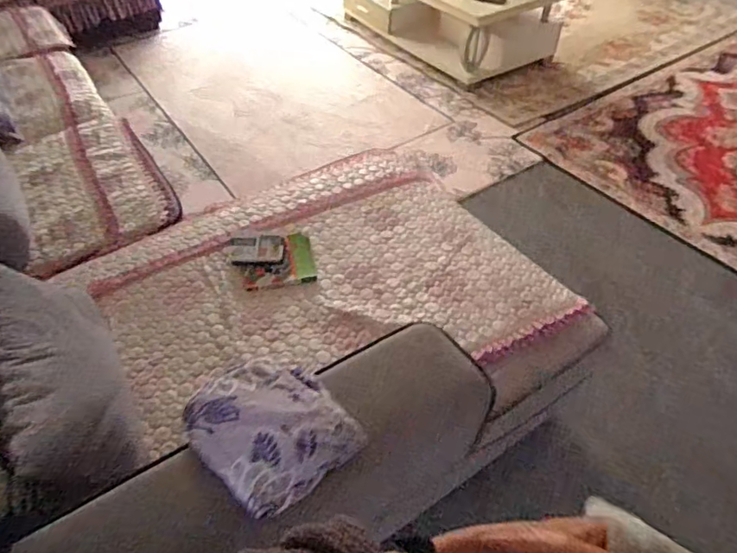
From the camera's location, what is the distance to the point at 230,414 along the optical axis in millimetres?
987

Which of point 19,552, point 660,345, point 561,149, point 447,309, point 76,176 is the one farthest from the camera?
point 561,149

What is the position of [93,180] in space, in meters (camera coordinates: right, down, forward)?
(-0.964, -0.339, 1.815)

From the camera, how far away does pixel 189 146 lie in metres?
2.714

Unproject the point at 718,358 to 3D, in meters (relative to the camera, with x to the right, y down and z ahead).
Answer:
(1.199, 0.281, 1.965)

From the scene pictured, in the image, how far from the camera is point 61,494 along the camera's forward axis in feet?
3.366

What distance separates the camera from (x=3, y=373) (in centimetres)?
108.0

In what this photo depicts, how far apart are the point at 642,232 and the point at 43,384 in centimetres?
224.6

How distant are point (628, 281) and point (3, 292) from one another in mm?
2163

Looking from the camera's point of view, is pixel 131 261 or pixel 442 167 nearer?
pixel 131 261

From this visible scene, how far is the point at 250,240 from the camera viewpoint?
1642mm

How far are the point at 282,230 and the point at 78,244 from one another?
652 mm

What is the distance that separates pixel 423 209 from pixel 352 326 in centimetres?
52.6

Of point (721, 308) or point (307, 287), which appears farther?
point (721, 308)

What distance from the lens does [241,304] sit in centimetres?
149.7

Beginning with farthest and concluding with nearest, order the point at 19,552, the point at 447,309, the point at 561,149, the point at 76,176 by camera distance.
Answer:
1. the point at 561,149
2. the point at 76,176
3. the point at 447,309
4. the point at 19,552

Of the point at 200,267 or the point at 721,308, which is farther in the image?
the point at 721,308

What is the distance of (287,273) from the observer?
1.561 m

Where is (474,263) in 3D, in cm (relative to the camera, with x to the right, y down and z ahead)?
(30.7, -3.9, 160.7)

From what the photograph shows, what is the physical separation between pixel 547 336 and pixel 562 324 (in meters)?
0.059

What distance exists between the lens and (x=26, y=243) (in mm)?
1541

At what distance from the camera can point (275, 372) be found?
3.497 feet

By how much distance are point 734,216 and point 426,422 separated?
197.7 cm
